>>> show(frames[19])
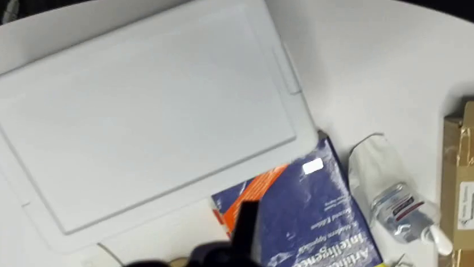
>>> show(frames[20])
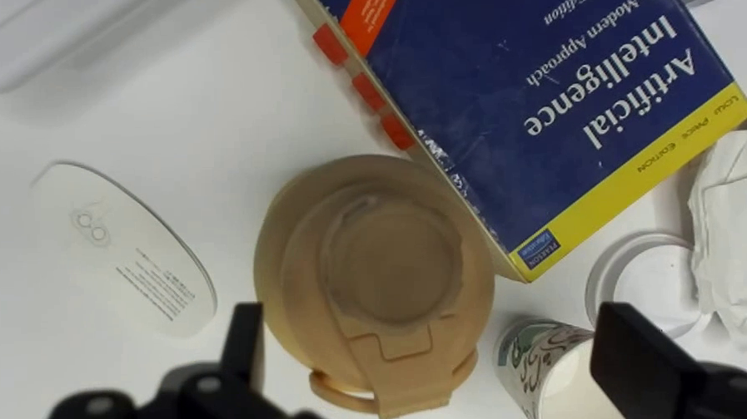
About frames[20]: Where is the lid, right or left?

right

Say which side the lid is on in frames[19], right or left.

left

